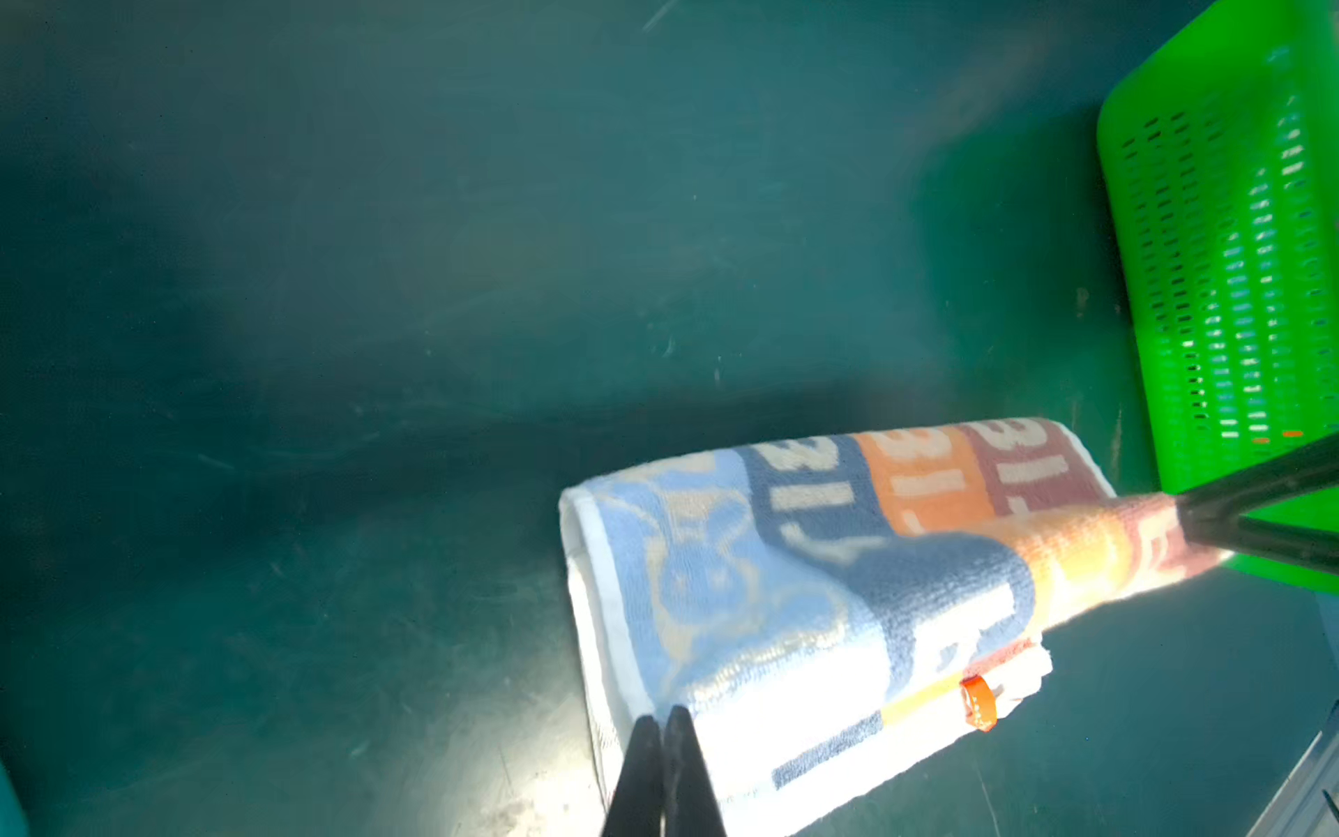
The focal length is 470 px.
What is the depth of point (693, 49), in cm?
19.1
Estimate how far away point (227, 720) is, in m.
0.13
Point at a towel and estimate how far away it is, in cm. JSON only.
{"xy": [802, 582], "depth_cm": 14.3}
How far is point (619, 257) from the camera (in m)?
0.18
